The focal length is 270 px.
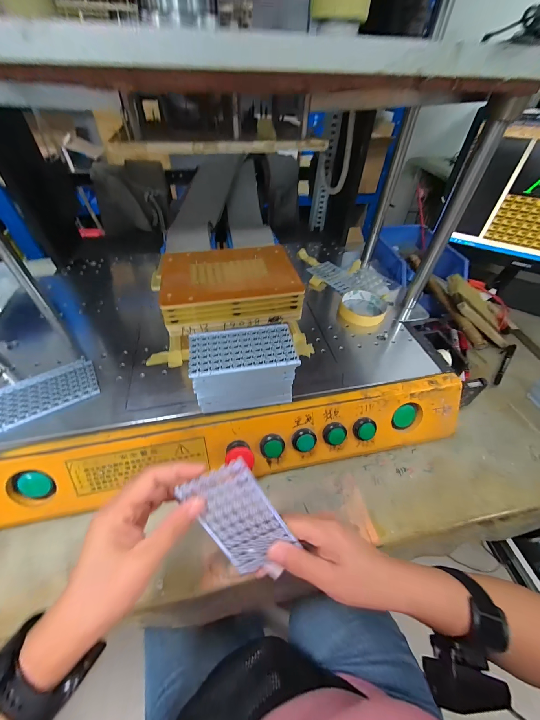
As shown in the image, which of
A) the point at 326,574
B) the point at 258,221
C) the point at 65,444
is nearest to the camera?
the point at 326,574

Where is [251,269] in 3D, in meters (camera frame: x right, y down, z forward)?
(-0.029, -0.140, 0.413)

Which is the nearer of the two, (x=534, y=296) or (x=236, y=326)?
(x=236, y=326)

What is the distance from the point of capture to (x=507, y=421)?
0.446 metres

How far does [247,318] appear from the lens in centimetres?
39.2

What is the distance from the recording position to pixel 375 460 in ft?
1.294

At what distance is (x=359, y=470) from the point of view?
0.383 m

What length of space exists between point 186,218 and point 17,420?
494mm

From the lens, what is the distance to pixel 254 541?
0.249 metres

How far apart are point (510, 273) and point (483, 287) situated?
89 mm

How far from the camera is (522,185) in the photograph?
1.835ft

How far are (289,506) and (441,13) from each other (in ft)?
2.259

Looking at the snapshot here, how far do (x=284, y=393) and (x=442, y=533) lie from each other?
26.4 centimetres

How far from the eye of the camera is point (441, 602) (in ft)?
0.801

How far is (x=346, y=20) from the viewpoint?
8.81 inches

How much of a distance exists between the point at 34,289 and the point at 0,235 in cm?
9.9

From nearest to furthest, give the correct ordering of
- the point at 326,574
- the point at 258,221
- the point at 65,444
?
the point at 326,574
the point at 65,444
the point at 258,221

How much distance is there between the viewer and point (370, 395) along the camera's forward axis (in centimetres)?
36.7

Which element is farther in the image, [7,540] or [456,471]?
[456,471]

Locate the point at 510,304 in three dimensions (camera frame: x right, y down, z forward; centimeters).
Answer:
(63.8, -14.6, 71.5)

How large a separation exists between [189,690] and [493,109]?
2.816 feet

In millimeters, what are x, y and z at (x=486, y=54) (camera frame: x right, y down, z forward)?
(159, -225, 198)

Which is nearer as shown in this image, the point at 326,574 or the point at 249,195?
the point at 326,574
